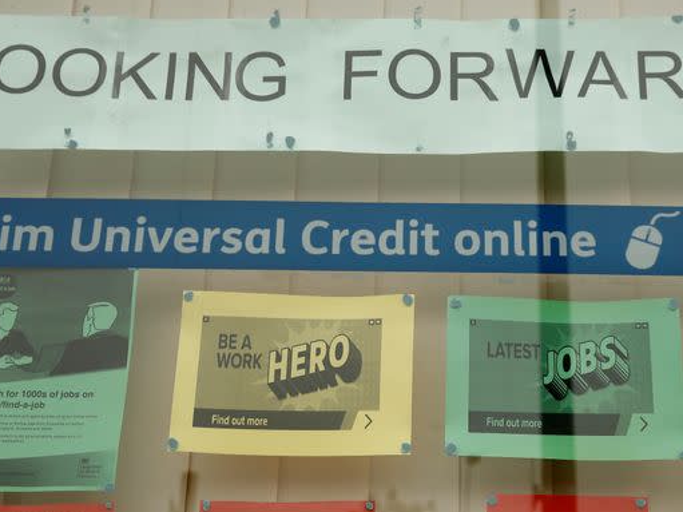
[request] Tell me the distance from the camera to the green poster at (564, 380). A rough figure will do.
[reply] Maybe 1.9 m.
[request] how far away is the yellow poster at (294, 374) from the green poster at (564, 380)
A rough figure will do.
[reply] The distance is about 0.3 m.
[request] What's the depth to the yellow poster at (294, 374)? A rough figure will do.
[reply] Depth: 1.9 m.
[request] Less than 3.5 m between the lens and the point at (258, 395)? (Y/N)
[reply] Y
[request] Check whether the distance from the camera to the point at (574, 388) is below 1.3 m. (Y/N)
[reply] N
[request] What's the as-the-crow-flies distance from the point at (656, 52) to the point at (258, 395)? A rough figure will do.
[reply] Straight line: 0.7 m.
[request] Estimate the distance from the camera to the point at (656, 52). A rough figure will do.
[reply] About 2.0 m from the camera.
[request] Report the depth value at the point at (433, 270). A rough figure will do.
[reply] Roughly 1.9 m.
